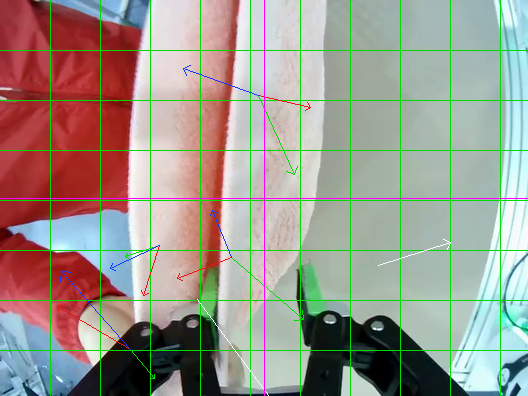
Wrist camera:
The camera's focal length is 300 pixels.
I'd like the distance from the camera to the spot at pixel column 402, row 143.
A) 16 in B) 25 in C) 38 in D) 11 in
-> A)
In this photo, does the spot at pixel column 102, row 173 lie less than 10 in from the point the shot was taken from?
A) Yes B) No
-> B)
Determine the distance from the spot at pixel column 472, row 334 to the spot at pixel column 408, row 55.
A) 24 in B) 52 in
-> A)
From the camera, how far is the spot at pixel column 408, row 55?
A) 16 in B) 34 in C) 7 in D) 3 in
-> A)
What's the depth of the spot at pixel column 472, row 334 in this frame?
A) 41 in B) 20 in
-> B)
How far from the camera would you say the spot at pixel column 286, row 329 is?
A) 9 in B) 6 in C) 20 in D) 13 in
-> C)
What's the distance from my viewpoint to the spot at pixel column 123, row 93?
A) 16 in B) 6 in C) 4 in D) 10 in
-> A)
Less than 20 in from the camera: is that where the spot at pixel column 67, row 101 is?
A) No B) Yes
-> B)
